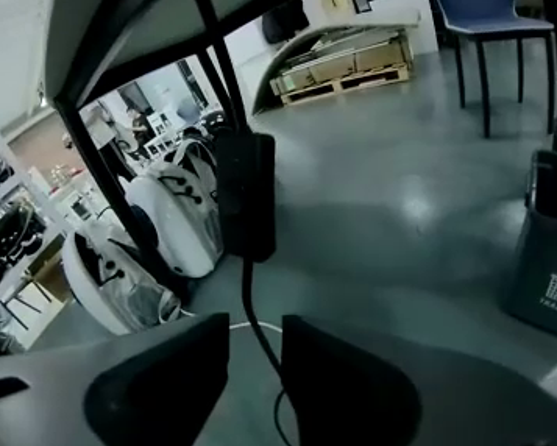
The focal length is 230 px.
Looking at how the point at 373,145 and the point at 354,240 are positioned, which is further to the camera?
the point at 373,145

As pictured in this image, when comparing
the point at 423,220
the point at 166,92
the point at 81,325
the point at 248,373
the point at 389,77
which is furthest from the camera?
the point at 166,92

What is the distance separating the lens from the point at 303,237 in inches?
31.73

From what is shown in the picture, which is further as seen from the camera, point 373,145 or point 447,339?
point 373,145

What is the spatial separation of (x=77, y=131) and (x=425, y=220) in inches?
37.46

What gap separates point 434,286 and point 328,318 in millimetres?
265

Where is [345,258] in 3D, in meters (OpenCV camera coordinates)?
(0.194, 0.102, 0.679)

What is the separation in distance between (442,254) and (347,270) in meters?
0.254

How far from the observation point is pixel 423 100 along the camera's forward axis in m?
1.210

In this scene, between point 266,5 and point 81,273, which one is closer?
point 266,5

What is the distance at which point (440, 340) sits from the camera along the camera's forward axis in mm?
429

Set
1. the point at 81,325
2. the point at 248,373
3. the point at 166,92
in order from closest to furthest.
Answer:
the point at 248,373, the point at 81,325, the point at 166,92

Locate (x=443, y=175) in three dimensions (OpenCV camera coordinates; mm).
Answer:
(587, -155, 747)

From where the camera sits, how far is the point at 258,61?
101.47 inches

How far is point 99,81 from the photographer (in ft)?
1.386

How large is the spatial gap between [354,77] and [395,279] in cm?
179.3

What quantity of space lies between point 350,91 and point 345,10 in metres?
1.229

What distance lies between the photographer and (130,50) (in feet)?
1.295

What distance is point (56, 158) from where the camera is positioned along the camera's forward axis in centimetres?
312.4

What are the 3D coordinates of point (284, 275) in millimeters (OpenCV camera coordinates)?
(20, 159, 716)

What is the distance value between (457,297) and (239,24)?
910 millimetres

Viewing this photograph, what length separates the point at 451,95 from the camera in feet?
3.687

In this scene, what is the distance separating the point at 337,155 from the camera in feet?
3.678
